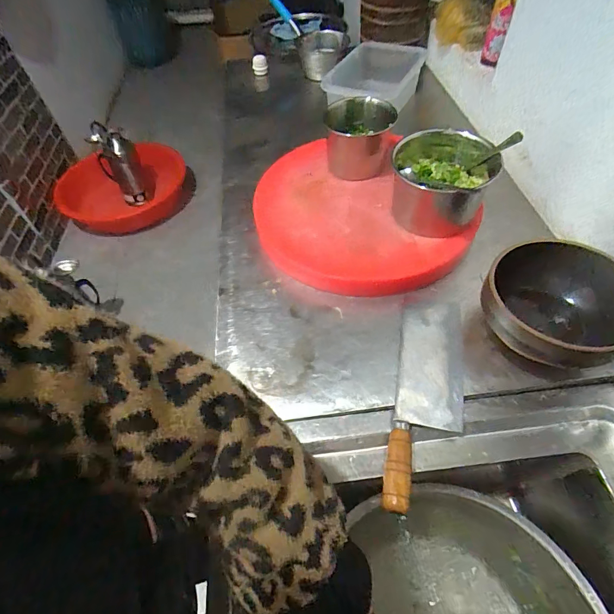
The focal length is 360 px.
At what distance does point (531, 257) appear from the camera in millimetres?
508

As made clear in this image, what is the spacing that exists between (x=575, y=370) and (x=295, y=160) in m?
0.575

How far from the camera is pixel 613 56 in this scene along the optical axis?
0.500 m

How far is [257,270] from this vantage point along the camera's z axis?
0.638 m

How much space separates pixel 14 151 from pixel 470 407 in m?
2.178

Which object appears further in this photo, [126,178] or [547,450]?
[126,178]

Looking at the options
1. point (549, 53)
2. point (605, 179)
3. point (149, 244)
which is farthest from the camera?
point (149, 244)

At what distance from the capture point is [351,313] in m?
0.575

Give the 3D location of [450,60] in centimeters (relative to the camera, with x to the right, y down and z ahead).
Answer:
(34.6, -59.6, 88.1)

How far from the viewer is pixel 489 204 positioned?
0.666 metres

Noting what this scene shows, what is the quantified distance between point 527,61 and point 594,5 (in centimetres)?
12.5

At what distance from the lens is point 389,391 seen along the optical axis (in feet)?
1.621

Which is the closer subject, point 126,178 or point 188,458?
point 188,458

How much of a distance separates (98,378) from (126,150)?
75.36 inches

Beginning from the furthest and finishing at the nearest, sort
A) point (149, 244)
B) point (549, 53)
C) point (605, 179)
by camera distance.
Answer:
point (149, 244), point (549, 53), point (605, 179)

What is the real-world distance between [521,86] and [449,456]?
673mm

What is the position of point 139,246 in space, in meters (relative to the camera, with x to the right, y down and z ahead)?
(-0.800, -0.289, 1.741)

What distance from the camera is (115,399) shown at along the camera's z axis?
189 millimetres

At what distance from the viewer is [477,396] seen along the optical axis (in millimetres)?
491

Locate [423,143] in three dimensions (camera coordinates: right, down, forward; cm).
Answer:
(19.2, -27.0, 60.3)

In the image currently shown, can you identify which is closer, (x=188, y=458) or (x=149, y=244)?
(x=188, y=458)

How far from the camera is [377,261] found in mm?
582

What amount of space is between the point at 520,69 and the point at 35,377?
86.0cm
